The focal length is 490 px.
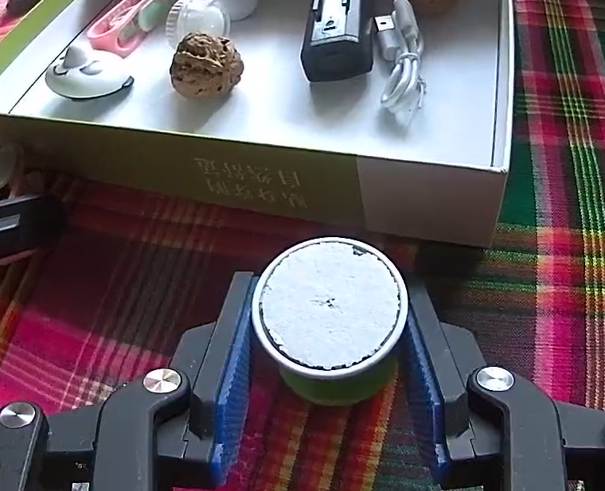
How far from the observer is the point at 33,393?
14.1 centimetres

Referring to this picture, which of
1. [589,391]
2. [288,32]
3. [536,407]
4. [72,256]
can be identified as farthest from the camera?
[288,32]

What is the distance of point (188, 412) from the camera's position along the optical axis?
82mm

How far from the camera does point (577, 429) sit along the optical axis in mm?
72

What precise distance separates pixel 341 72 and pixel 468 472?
153 millimetres

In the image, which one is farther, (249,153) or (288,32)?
(288,32)

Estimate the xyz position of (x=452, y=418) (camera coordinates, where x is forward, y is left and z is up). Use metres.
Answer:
(0.076, -0.024, -0.030)

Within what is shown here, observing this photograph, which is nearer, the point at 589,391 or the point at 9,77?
the point at 589,391

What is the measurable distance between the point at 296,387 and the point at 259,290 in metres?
0.025

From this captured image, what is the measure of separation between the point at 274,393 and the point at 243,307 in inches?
1.36

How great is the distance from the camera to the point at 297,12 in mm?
219

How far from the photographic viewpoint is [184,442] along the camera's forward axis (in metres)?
0.076

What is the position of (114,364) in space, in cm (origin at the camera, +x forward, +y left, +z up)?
(14.2, 5.8, -3.9)

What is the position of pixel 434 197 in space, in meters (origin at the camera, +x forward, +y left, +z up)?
(0.123, -0.034, 0.012)

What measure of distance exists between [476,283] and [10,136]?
0.605 feet

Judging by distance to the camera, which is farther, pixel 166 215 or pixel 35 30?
pixel 35 30

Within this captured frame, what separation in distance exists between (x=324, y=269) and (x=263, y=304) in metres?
0.016

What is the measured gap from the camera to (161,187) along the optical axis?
0.165 meters

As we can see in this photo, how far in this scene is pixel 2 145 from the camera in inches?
7.35

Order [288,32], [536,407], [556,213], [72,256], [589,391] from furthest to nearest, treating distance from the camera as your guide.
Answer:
[288,32] → [72,256] → [556,213] → [589,391] → [536,407]

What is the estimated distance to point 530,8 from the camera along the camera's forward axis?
0.194 meters

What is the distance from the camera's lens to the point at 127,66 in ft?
0.731

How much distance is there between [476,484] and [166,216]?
0.435ft
